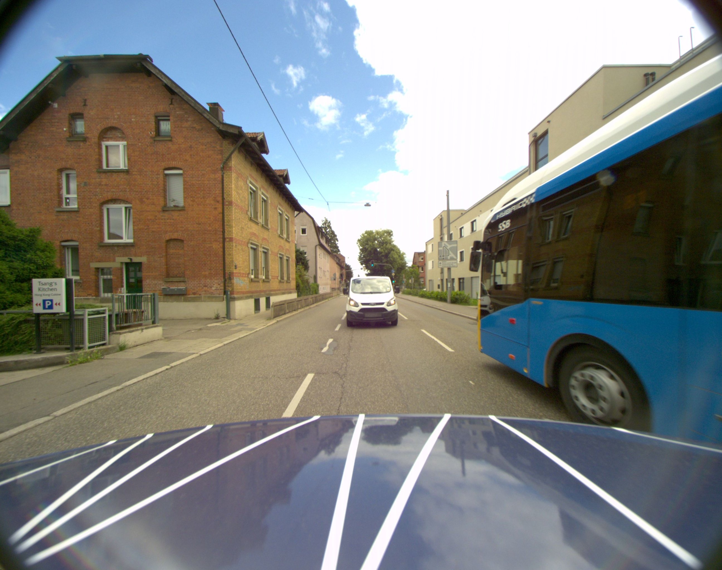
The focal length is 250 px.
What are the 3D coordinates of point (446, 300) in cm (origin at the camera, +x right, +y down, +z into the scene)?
(734, 111, 2210)

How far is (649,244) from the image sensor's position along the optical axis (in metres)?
2.25

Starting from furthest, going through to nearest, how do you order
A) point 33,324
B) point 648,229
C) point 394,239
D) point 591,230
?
1. point 394,239
2. point 33,324
3. point 591,230
4. point 648,229

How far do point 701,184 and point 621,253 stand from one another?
30.7 inches

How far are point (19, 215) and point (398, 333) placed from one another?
709 inches

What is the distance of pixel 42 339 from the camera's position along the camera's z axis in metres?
5.94

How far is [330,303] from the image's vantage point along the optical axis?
24700 mm

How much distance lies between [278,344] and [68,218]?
41.9 feet

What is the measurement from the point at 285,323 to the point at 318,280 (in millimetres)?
22871

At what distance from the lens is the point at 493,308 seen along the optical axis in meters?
14.3

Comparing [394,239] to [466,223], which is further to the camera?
[394,239]

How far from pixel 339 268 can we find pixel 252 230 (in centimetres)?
5092

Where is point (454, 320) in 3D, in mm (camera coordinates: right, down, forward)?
(4490, 1572, 12322)

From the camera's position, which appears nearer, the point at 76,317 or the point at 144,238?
the point at 76,317

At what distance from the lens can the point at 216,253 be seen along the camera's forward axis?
1172cm

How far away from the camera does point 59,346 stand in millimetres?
6257

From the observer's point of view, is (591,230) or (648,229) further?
(591,230)

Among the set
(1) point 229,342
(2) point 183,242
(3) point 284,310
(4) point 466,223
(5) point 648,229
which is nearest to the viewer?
(5) point 648,229

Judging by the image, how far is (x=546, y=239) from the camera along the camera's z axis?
304 centimetres

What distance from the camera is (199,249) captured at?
38.5 feet

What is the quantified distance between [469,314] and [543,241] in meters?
10.9

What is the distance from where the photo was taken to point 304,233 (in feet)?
121

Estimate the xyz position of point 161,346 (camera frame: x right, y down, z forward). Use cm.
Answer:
(-569, 167, 719)
